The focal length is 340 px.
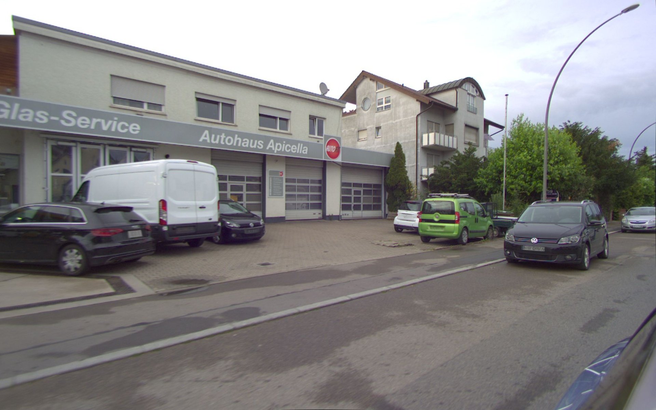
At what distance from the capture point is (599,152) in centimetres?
2451

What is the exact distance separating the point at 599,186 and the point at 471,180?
28.7 feet

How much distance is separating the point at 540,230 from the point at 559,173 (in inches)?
610

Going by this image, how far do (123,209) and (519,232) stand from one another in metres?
9.37

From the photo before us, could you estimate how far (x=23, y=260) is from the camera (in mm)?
6987

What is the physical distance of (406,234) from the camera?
1507 cm

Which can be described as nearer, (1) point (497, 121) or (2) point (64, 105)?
(2) point (64, 105)

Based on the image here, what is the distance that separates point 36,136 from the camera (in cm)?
1210

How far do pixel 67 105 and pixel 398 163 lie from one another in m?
18.0

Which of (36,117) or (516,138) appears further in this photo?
(516,138)

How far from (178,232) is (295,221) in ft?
33.5

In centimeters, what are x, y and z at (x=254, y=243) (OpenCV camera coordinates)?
(-235, 137, 1152)

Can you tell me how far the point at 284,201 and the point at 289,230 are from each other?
13.5ft

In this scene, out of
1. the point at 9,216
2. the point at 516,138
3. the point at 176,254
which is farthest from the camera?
the point at 516,138

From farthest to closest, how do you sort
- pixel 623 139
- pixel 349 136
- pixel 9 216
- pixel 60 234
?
pixel 349 136, pixel 623 139, pixel 9 216, pixel 60 234

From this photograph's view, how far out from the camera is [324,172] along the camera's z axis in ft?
68.5

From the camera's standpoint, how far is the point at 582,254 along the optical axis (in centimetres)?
772

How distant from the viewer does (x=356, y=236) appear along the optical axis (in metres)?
13.9

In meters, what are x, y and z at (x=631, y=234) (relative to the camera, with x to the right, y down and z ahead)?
(15.88, 1.65, 17.49)

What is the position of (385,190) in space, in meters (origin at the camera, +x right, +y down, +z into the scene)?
(4.47, -0.75, 24.49)

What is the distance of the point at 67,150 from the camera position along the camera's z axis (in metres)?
12.6

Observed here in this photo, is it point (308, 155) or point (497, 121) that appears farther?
point (497, 121)

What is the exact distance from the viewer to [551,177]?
20.6 metres
